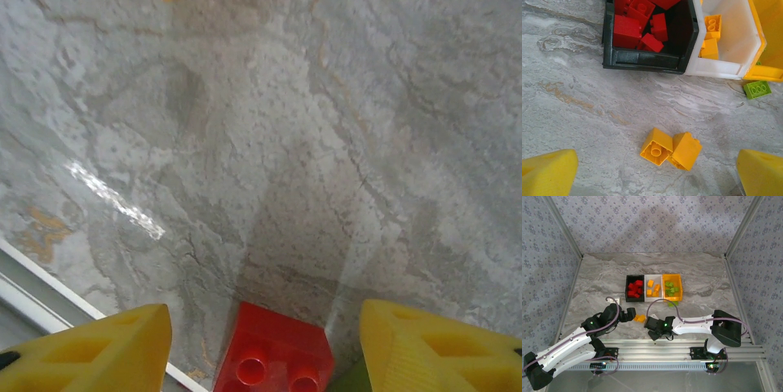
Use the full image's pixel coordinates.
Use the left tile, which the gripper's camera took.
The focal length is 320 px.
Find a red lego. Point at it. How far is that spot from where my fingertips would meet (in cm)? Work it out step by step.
Where the fingertips would meet: at (265, 316), depth ≈ 9.3 cm
Red lego: at (275, 355), depth ≈ 9.4 cm
Forward = object depth - fingertip depth = 9.4 - 9.3 = 0.1 cm
Right of the fingertips ≈ 0.3 cm
Down from the fingertips ≈ 1.2 cm
Straight-line distance = √(forward² + right² + down²) = √(0.1² + 0.3² + 1.2²) = 1.2 cm
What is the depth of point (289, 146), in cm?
10.7
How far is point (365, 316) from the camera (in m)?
0.09
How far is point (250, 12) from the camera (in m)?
0.10
